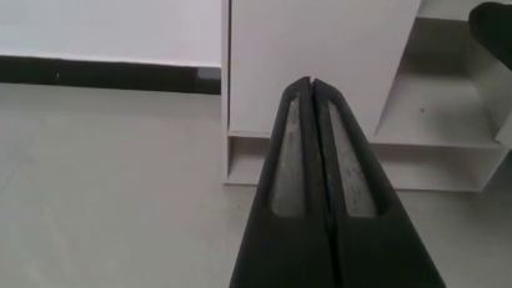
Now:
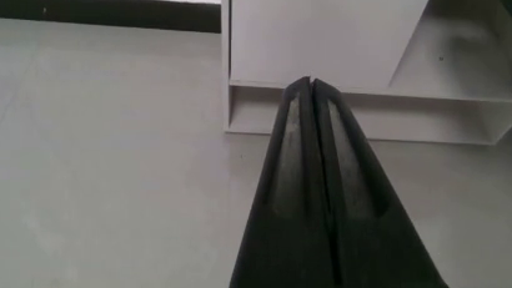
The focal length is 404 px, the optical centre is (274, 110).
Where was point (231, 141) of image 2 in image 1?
[230, 193]
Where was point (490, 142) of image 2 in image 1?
[476, 189]
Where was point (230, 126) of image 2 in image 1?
[228, 178]
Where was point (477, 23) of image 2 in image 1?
[453, 78]
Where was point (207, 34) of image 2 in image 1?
[207, 95]
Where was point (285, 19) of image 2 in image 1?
[277, 74]
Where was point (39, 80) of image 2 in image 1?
[48, 139]
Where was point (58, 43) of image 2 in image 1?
[67, 105]
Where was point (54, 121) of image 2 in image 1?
[60, 176]
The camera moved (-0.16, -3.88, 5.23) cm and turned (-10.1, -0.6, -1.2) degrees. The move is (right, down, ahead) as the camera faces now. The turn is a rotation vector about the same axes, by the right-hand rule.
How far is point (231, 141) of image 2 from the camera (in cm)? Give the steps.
Match in image 1: (230, 193)
Lens distortion: small
Corrected for the turn = (230, 193) rotated by (10.1, 0.6, 1.2) degrees = (234, 120)
Disparity in y = 120 - 141 = -21 px
Pixels from centre = 120 - 110 = 10 px
Depth = (focal length * move down - pixels from centre * move ahead) / disparity = (404 * (-3.88) - 10 * 5.23) / (-21) = (-1567.52 - 52.3) / (-21) = -1619.82 / (-21) = 77.1 cm
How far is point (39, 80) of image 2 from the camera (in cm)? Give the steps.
Match in image 1: (48, 139)
Lens distortion: small
Corrected for the turn = (48, 139) rotated by (10.1, 0.6, 1.2) degrees = (53, 63)
Disparity in y = 63 - 80 = -17 px
Pixels from centre = 63 - 110 = -47 px
Depth = (focal length * move down - pixels from centre * move ahead) / disparity = (404 * (-3.88) - (-47) * 5.23) / (-17) = (-1567.52 - (-245.81)) / (-17) = -1321.71 / (-17) = 77.7 cm
